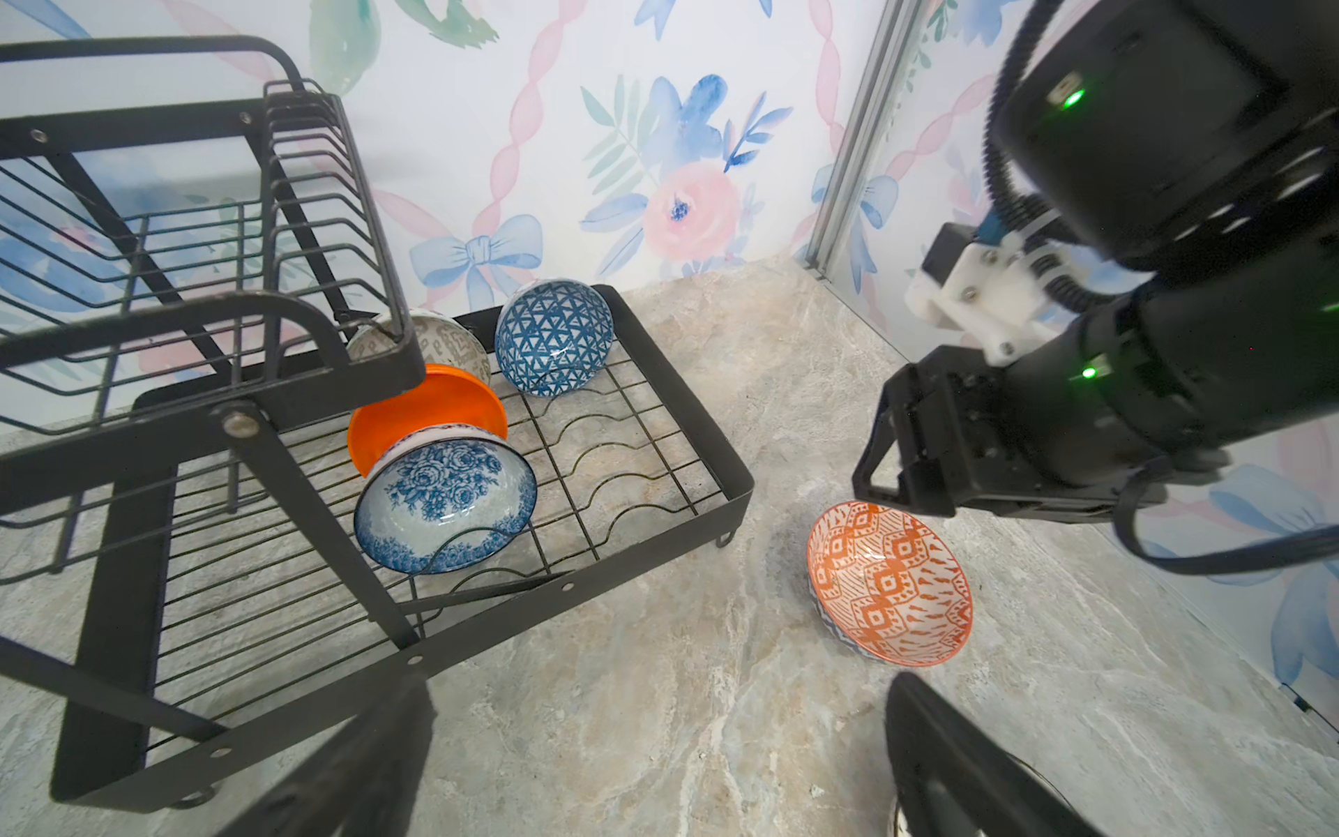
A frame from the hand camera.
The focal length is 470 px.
Would pulling the dish rack located at (188, 570) to the right bring it closer to the centre of the photo?
A: yes
B: no
-> A: yes
If the image centre were the origin and the x-axis pointed right, would the dish rack located at (188, 570)'s x value be negative or positive?
A: negative
B: positive
-> A: negative
